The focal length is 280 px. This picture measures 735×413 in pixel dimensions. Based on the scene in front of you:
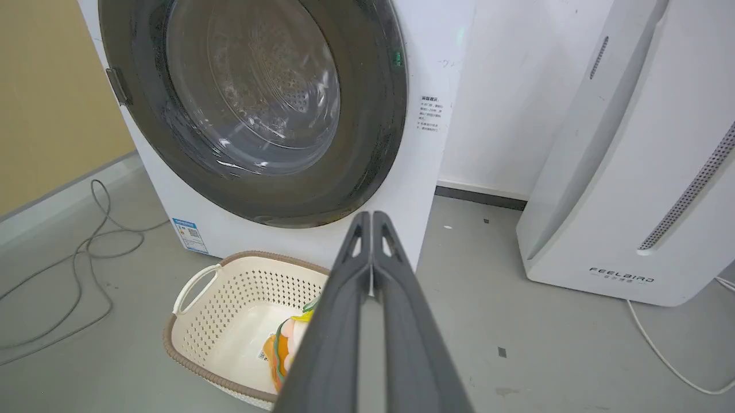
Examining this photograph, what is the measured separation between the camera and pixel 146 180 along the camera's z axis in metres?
1.074

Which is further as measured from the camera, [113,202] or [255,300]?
[113,202]

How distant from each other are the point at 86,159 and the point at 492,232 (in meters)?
1.400

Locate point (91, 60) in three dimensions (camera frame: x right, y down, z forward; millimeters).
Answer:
(-903, -468, 886)

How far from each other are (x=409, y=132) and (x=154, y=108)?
429 mm

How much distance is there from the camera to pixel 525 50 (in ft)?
2.374

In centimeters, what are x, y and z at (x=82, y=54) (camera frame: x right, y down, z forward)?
(-91.2, -47.6, 86.1)

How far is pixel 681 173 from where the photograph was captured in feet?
1.527

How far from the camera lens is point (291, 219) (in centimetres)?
51.4

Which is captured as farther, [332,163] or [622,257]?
[622,257]

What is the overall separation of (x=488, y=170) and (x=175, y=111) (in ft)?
2.841

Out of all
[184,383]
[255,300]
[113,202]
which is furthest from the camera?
[113,202]

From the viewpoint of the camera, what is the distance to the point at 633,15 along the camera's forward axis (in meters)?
0.426

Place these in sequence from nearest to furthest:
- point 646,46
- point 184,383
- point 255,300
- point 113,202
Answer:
point 646,46, point 184,383, point 255,300, point 113,202

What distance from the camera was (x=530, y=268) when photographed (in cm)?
71.9

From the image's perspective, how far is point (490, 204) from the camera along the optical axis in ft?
3.308

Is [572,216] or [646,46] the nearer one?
[646,46]

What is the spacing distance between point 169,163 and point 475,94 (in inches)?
30.83

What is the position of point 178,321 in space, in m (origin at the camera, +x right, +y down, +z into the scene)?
(-0.317, 0.202, 0.470)

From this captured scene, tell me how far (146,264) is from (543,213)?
104.0cm

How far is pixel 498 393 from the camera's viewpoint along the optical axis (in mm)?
527

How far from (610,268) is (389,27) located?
718 millimetres

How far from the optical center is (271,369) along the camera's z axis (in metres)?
0.492
